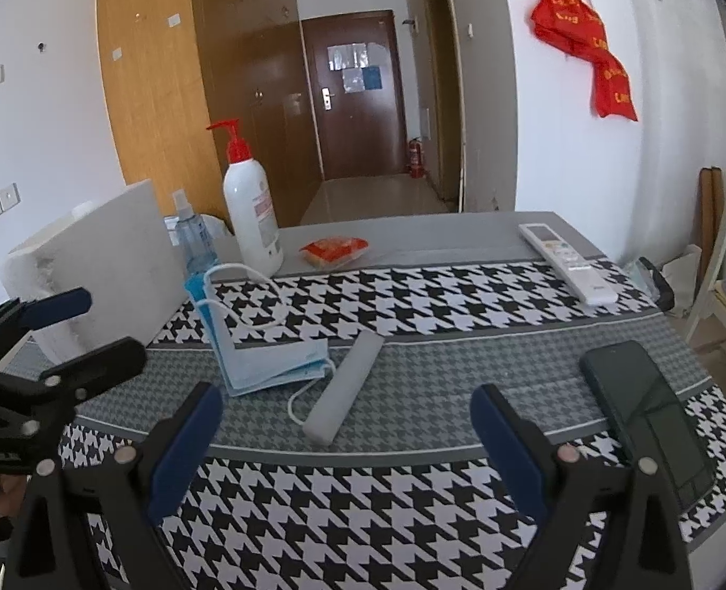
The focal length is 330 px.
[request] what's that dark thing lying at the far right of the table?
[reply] it looks like a smartphone lying flat.
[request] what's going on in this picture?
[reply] a gripper reaches over a table holding a face mask, a pale bar, a couple of bottles, a remote, a phone and a small red packet, with a hallway and door behind.
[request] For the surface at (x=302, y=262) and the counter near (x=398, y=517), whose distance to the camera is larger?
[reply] The surface at (x=302, y=262).
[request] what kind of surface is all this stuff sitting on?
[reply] a table with a black and white houndstooth cover
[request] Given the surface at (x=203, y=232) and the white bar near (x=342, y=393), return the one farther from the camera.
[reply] The surface at (x=203, y=232).
